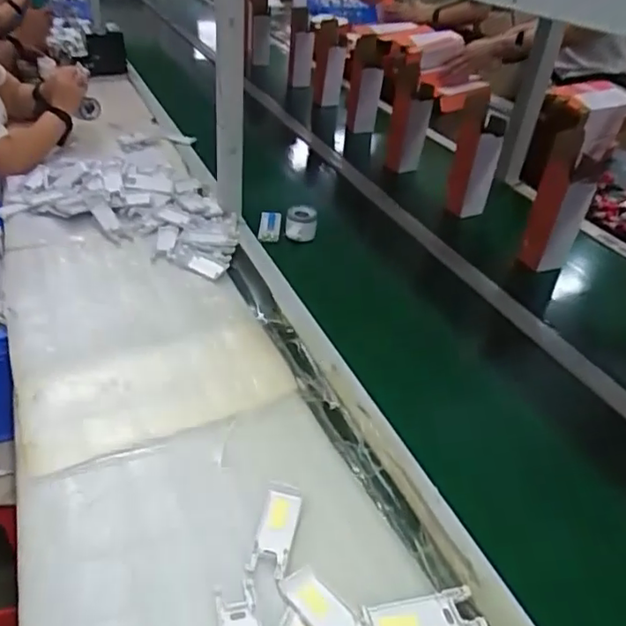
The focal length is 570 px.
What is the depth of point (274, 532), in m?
0.593
